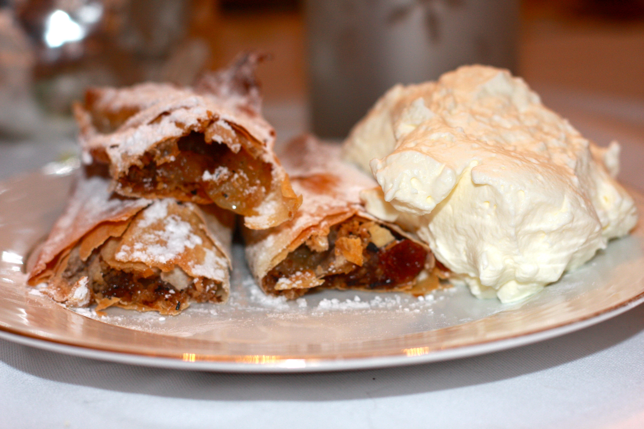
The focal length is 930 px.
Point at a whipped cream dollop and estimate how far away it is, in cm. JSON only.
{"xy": [491, 179], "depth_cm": 29.0}
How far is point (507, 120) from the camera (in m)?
0.33
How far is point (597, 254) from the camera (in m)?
0.32
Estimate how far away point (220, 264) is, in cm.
31.8
